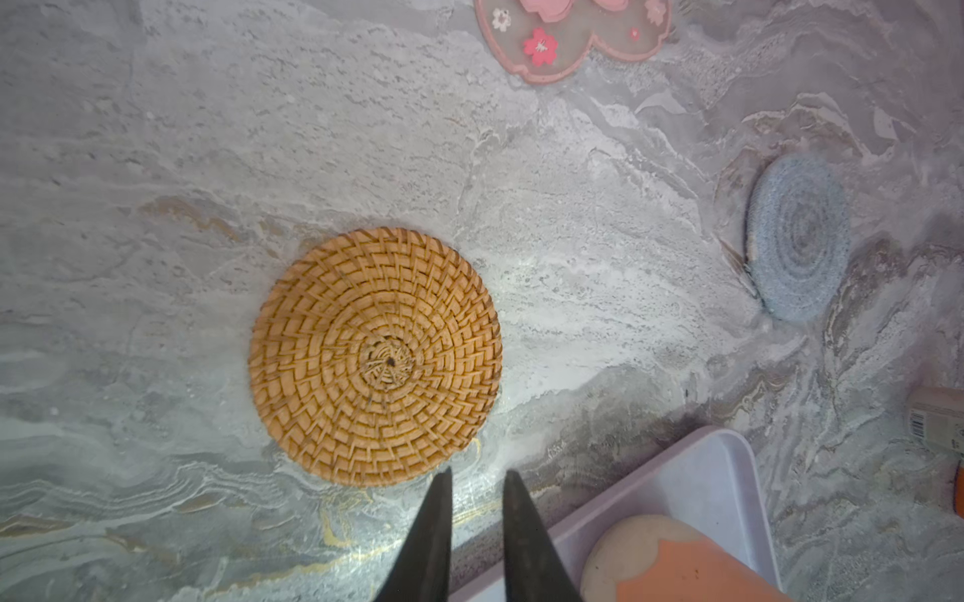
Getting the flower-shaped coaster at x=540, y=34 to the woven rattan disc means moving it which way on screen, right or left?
left
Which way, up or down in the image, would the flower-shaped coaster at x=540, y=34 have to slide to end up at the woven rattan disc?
down
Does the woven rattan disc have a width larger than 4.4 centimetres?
yes
